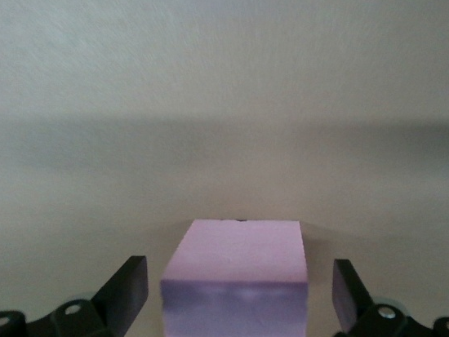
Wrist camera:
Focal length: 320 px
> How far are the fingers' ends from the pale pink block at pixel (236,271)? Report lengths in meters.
0.039
